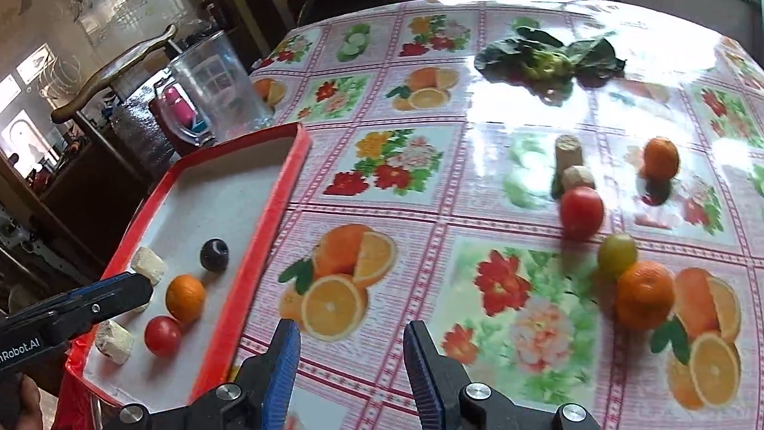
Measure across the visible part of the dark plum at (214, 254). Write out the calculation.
Real size ≈ 2.9 cm
Edges: (214, 238), (214, 273)
Size in the image = 273 - 238 = 35 px
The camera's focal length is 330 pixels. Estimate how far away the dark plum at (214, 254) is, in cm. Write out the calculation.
Depth = focal length · real size / size in the image = 330 · 2.9 / 35 = 27.3 cm
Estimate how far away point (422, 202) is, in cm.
23.9
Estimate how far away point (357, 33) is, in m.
0.440
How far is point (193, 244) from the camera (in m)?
0.310
